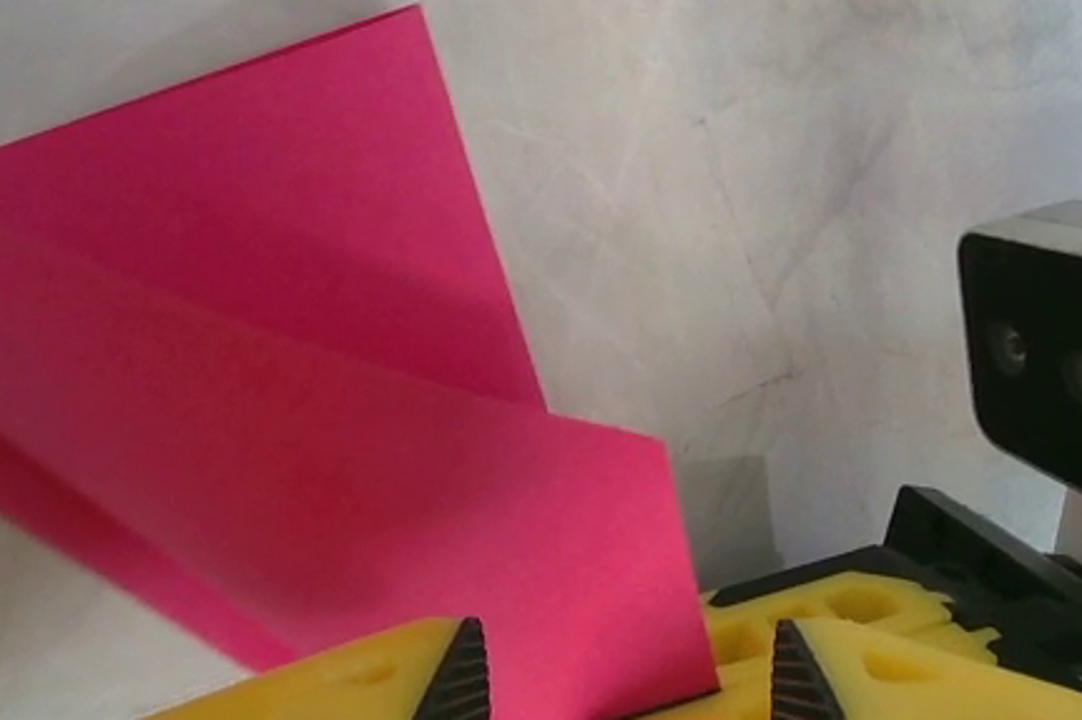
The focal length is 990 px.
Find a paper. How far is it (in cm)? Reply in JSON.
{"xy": [197, 324], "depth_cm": 10.4}
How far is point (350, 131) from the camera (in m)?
0.12
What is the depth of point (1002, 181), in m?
0.29
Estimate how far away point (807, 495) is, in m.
0.21
